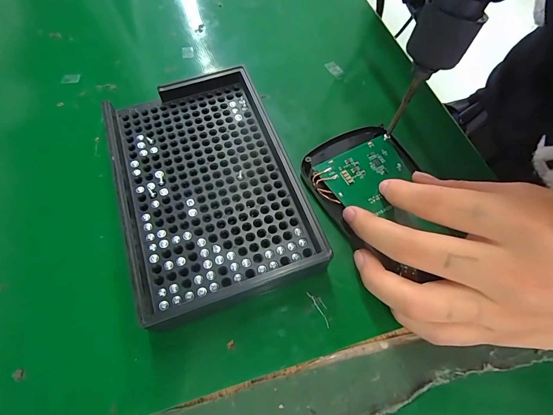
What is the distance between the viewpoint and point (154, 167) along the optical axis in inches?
7.00

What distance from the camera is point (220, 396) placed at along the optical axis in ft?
0.46

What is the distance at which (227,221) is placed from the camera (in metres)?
0.16

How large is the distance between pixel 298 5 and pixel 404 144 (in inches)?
6.26

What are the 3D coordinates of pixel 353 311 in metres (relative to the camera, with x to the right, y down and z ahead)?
(0.038, 0.051, 0.155)

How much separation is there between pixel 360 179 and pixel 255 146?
65mm

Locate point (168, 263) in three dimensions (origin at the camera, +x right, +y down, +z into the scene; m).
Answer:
(-0.053, 0.027, 0.153)

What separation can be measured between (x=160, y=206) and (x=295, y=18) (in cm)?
20.2

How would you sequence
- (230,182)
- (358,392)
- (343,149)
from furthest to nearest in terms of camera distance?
(343,149) → (230,182) → (358,392)

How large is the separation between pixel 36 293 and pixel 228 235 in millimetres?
106

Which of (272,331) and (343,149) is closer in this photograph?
(272,331)

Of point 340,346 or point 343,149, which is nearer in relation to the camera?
point 340,346

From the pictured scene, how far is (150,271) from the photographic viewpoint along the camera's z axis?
15.1 centimetres

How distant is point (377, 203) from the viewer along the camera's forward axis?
0.18m

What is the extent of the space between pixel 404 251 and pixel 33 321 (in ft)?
0.60

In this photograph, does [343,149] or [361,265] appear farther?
[343,149]

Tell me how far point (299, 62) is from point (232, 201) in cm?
13.6

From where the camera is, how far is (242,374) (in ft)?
0.48

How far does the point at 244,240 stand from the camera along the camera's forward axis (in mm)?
159

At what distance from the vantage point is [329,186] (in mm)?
182

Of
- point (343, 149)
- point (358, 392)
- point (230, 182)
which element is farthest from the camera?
point (343, 149)

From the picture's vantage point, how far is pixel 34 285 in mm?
165

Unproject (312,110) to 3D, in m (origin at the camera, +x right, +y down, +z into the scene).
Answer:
(0.025, -0.067, 0.218)
